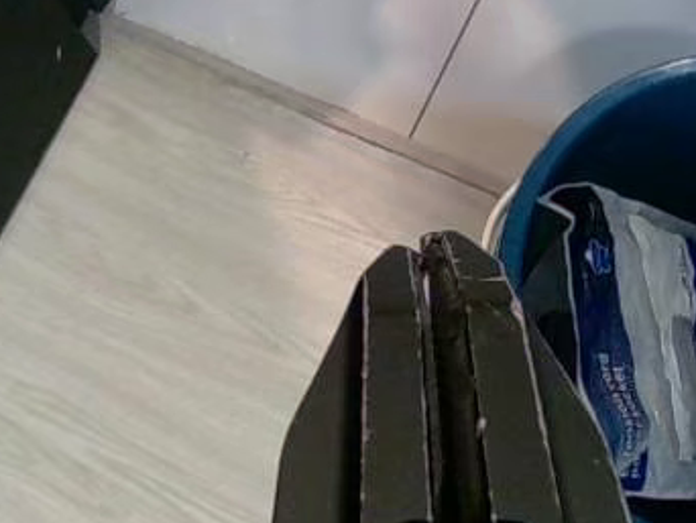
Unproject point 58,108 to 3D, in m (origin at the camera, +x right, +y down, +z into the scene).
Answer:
(-0.286, -0.151, 0.821)

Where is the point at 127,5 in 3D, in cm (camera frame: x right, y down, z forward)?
(-23.2, -27.0, 86.1)

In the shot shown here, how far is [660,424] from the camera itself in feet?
1.56

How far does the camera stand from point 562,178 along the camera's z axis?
50.2 centimetres

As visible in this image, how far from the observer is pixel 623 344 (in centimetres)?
47.8

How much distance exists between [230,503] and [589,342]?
0.40 meters

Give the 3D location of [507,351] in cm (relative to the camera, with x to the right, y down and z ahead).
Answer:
(1.5, 0.8, 8.0)

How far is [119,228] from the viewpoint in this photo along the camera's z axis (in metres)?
0.80

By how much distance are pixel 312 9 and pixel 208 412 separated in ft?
1.35

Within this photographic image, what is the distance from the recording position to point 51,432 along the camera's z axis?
0.77 m

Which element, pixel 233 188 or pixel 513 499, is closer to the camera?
pixel 513 499

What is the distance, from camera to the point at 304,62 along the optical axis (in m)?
0.83

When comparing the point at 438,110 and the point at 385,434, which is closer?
the point at 385,434

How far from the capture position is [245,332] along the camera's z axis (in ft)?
2.52

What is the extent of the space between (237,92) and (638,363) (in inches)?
19.60

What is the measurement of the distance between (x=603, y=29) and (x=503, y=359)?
2.644 ft

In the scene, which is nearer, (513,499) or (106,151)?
(513,499)

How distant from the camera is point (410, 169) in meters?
0.79

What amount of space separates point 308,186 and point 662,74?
38.9 centimetres

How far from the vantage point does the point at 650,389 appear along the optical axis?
1.571ft

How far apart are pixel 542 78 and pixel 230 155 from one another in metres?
0.32
